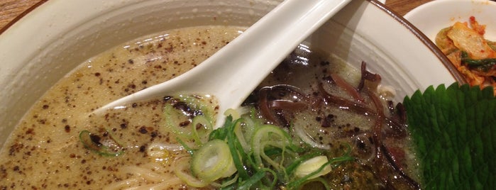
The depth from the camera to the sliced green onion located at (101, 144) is two hundred sixty-five millimetres.
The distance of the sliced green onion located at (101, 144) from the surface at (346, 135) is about one hundred two millimetres.
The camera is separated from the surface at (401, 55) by two hundred sixty-five millimetres.
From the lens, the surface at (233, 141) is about two hundred forty-nine millimetres away.
